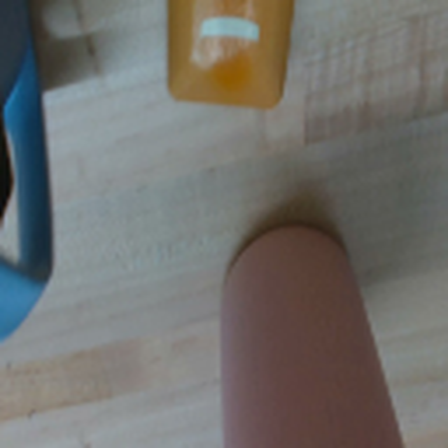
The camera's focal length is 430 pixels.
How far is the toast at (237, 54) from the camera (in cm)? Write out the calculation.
Actual size ≈ 4.0 cm
Edges: (169, 54), (285, 54)
Size in the image = 285 − 169 = 116 px
Depth = focal length × actual size ÷ size in the image = 430 × 4.0 ÷ 116 = 14.8 cm
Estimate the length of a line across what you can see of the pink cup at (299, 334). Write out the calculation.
Actual size ≈ 6.2 cm
Edges: (222, 334), (369, 334)
Size in the image = 369 − 222 = 147 px
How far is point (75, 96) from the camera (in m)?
0.174
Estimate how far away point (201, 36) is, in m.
0.143
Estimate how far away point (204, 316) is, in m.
0.231
